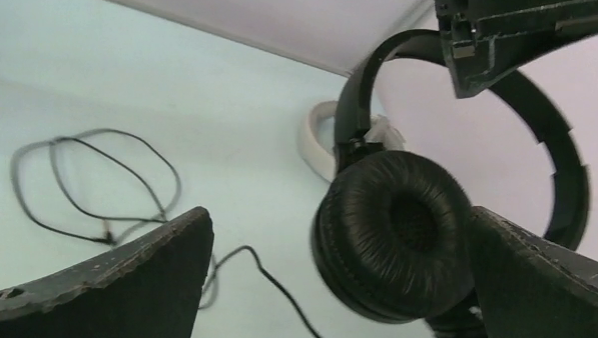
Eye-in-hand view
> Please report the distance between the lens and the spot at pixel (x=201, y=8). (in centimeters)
about 77.2 centimeters
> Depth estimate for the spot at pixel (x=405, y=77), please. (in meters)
about 0.892 meters
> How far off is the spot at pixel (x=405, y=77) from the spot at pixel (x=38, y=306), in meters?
about 0.887 meters
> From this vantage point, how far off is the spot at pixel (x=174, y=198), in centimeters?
about 53.2 centimeters
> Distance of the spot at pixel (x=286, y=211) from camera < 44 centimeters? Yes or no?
no
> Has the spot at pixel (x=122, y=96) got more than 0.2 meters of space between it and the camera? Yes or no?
yes
